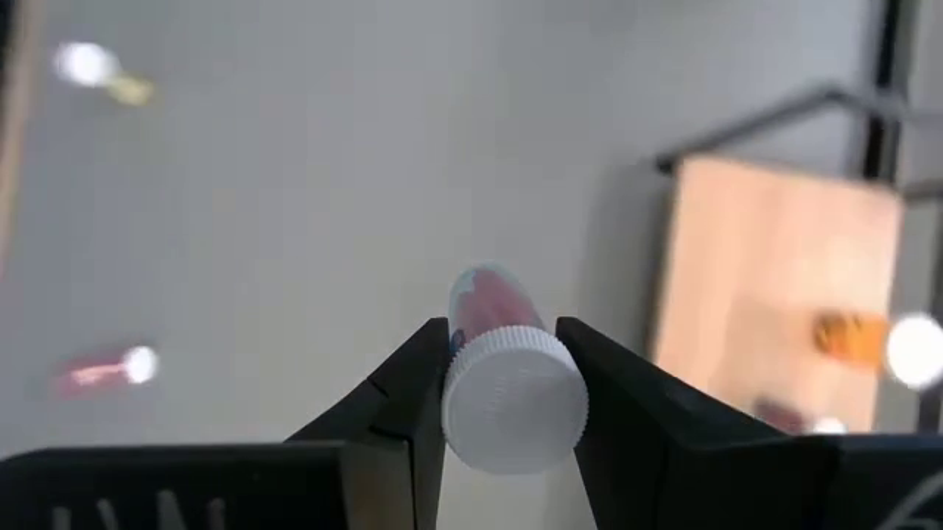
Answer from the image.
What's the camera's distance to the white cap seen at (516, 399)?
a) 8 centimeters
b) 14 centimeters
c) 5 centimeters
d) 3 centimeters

a

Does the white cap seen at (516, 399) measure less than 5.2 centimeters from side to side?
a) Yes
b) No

a

